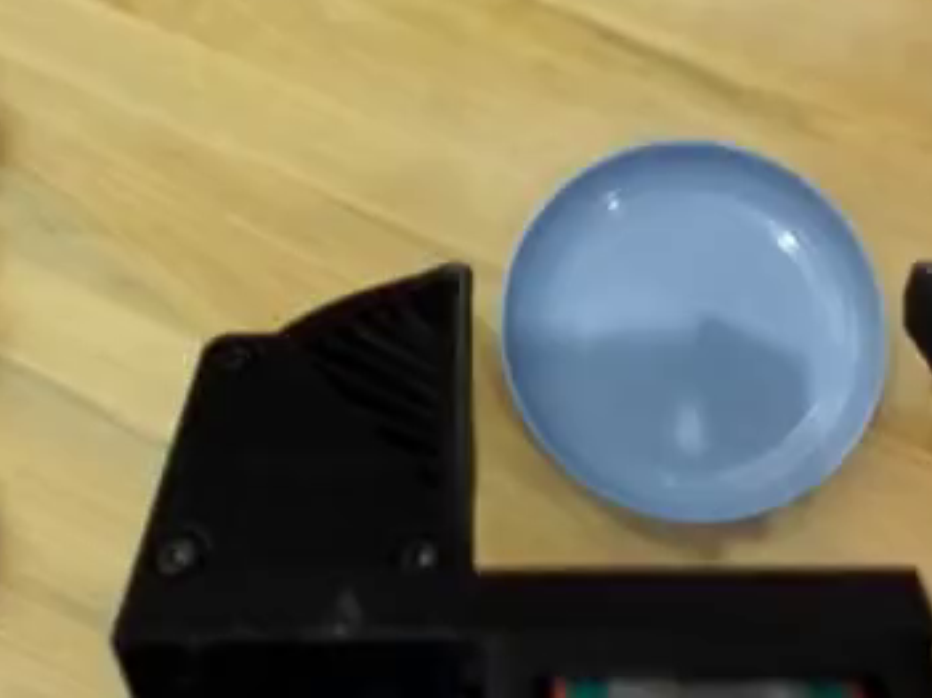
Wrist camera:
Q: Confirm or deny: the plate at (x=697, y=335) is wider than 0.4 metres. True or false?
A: False.
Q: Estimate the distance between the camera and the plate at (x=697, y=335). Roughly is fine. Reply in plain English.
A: The distance from the camera to the plate at (x=697, y=335) is 0.46 metres.
